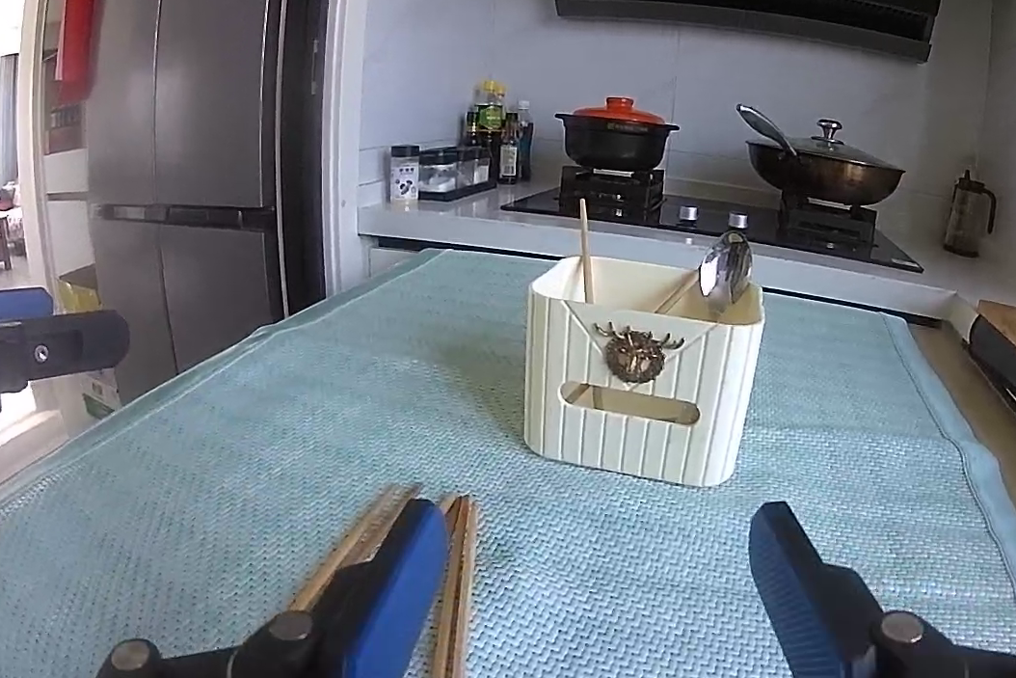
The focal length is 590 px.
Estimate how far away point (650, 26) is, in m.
1.282
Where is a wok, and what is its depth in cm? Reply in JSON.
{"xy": [815, 168], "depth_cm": 95.5}
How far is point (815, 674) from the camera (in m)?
0.075
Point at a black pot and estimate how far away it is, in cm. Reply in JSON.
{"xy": [596, 142], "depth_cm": 110.0}
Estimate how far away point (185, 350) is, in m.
1.199
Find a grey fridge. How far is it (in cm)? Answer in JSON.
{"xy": [189, 98], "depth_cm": 96.0}
